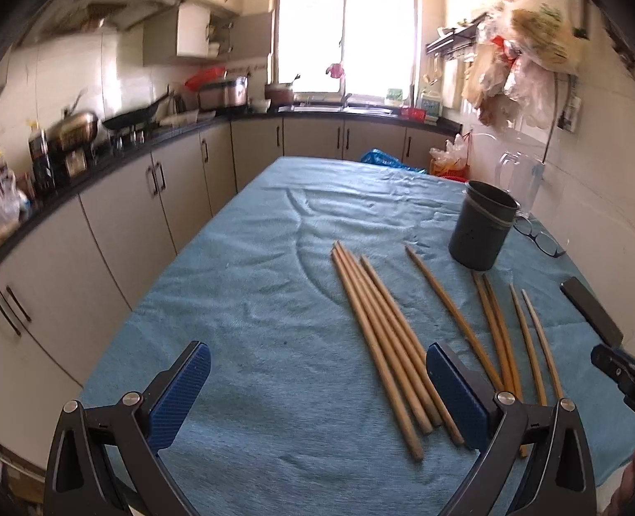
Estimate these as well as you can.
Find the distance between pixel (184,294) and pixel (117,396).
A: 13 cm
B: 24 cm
A
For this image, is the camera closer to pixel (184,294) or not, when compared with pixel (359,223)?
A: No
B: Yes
B
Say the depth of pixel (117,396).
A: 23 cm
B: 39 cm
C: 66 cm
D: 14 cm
D
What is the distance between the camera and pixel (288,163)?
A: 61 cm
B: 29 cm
A
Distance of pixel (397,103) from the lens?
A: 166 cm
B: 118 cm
A
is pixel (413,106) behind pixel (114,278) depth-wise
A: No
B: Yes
B
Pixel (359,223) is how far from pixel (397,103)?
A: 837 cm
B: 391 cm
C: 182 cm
C
